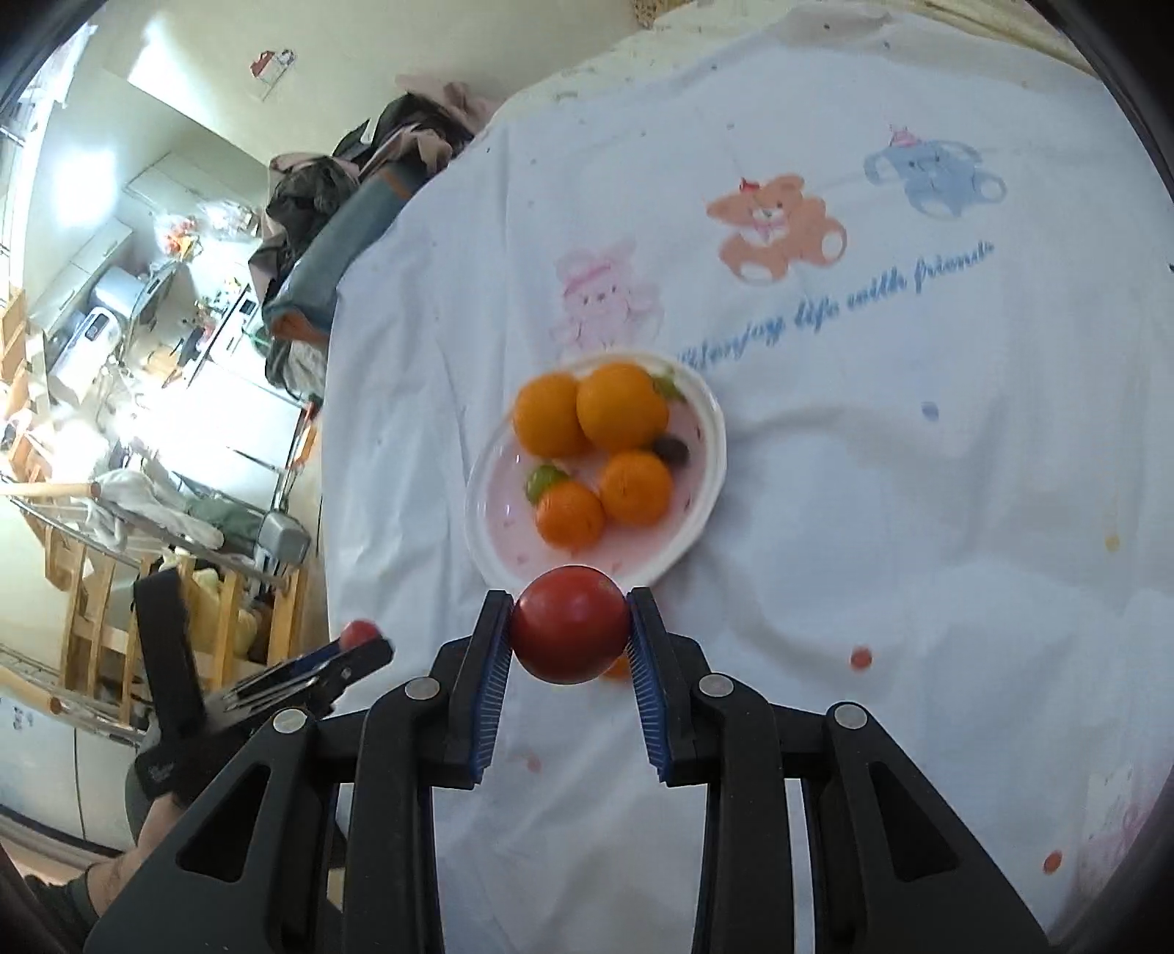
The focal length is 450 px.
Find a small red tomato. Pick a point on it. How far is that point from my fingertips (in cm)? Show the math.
Where the fingertips would meet: pixel (573, 612), depth ≈ 12.9 cm
Small red tomato: pixel (569, 624), depth ≈ 10.1 cm
Ahead = object depth - fingertip depth = 10.1 - 12.9 = -2.8 cm
Right of the fingertips ≈ -0.1 cm
Down from the fingertips ≈ -0.5 cm
Total distance = √(ahead² + right² + down²) = √((-2.8)² + (-0.1)² + (-0.5)²) = 2.8 cm
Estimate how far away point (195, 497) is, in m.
1.779
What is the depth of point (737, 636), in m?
0.214
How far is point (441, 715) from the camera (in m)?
0.075
